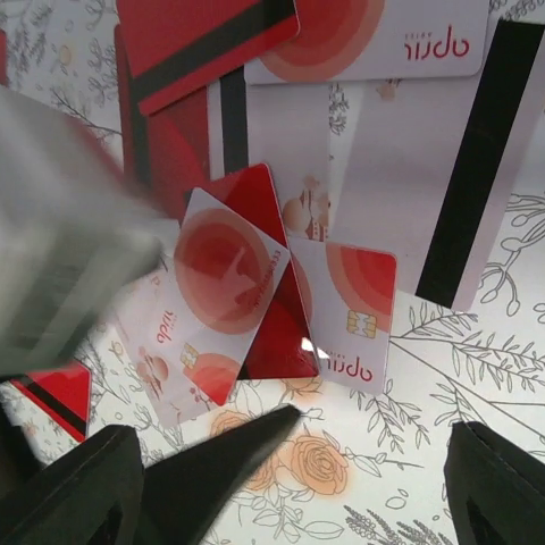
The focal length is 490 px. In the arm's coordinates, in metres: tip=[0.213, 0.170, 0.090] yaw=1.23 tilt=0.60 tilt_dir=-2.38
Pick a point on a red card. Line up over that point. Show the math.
Red card: at (192, 39)
Going straight down, the gripper lands at: (433, 336)
Gap right in the picture ~ -0.099 m
Gap up in the picture ~ 0.110 m
Picture right, in the arm's axes = (cos(yaw), sin(yaw)) = (cos(1.23), sin(1.23)) = (0.334, 0.942)
Picture up, in the arm's axes = (-sin(yaw), cos(yaw)) = (-0.942, 0.334)
Move = gap right * picture right + gap up * picture up = -0.099 * (0.334, 0.942) + 0.110 * (-0.942, 0.334) = (-0.137, -0.057) m
New position = tip + move = (0.213, 0.170) + (-0.137, -0.057) = (0.076, 0.113) m
Distance to move = sqrt((-0.137)**2 + (-0.057)**2) = 0.148 m
Lined up before moving (within 0.02 m)? 0.148 >= 0.02, so no
